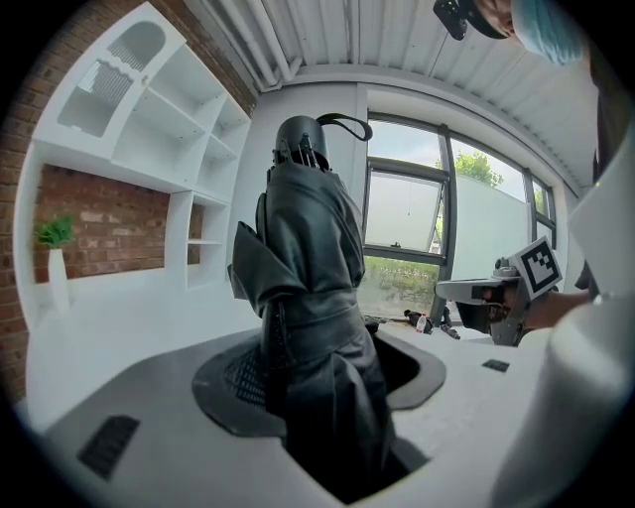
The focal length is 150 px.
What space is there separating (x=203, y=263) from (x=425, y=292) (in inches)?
79.57

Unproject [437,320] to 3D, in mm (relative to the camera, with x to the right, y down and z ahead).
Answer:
(1216, 694, 1234)

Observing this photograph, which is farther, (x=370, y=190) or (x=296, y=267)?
(x=370, y=190)

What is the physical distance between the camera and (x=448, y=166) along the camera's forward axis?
1.154 m

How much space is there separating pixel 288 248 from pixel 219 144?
1.044 m

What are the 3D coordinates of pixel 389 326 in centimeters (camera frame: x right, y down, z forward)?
(61.7, 64.2, 116.8)

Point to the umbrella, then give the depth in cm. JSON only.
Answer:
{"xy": [305, 247], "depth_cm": 7.3}

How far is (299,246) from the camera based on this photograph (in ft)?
0.239

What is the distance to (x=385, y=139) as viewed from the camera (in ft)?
4.412

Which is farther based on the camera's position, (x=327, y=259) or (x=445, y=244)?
(x=445, y=244)

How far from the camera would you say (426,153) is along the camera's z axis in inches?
50.68

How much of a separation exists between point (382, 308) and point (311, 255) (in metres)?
1.644

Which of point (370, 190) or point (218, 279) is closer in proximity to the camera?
point (218, 279)

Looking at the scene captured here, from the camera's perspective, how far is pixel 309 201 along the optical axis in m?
0.077

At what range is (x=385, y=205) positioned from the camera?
1440 mm

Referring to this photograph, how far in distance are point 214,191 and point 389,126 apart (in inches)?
75.37

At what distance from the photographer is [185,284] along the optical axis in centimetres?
61.0

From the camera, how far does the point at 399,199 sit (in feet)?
4.640
